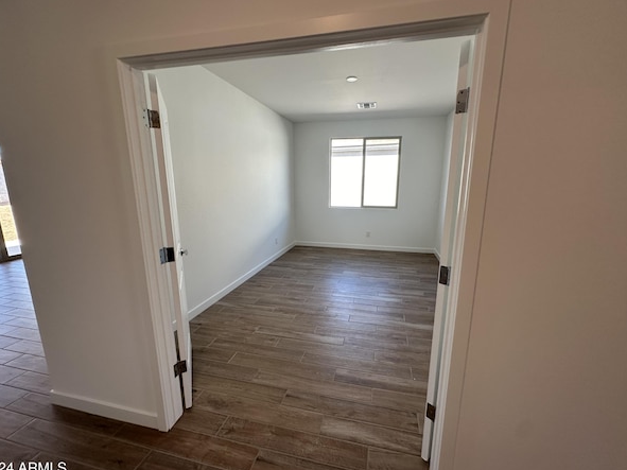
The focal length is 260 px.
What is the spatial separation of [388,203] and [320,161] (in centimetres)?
173

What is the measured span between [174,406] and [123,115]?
1662mm

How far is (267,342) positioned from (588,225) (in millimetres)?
2348

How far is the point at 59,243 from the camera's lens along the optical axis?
149 centimetres

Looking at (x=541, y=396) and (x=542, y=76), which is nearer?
(x=542, y=76)

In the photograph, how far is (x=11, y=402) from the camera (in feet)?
5.95

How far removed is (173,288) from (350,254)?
426cm

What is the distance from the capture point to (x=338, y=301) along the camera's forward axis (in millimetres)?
3287

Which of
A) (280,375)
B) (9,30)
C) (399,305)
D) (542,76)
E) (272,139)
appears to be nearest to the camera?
(542,76)

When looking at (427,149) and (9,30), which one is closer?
(9,30)

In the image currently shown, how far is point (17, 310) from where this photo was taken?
124 inches

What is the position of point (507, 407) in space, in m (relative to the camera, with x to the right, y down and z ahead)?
(0.82, 0.73, 1.07)

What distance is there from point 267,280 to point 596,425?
3.54 metres

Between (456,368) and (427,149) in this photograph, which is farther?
(427,149)

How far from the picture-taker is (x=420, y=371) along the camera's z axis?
2.04 metres

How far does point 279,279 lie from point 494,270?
337cm

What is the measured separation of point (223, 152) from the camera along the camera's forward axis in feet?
10.8

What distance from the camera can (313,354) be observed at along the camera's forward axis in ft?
7.44

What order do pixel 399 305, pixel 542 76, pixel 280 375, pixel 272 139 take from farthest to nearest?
pixel 272 139 → pixel 399 305 → pixel 280 375 → pixel 542 76

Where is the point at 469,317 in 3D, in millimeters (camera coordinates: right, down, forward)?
(634, 336, 1033)

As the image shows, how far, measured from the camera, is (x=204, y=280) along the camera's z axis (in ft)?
10.0

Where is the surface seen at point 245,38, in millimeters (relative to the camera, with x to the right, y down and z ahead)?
(-269, -783, 1052)

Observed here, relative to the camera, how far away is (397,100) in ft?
12.9
